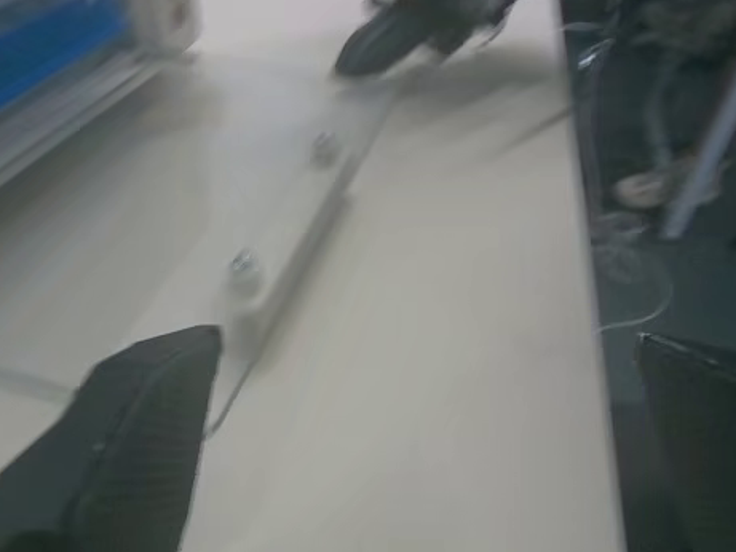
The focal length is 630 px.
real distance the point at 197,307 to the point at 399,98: 0.22 m
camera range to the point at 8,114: 0.29 m
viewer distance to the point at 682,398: 0.09 m
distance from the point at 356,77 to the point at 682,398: 0.36 m
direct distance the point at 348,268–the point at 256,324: 0.05 m
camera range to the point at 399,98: 0.41 m
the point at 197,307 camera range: 0.25 m
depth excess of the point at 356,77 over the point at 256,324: 0.17 m
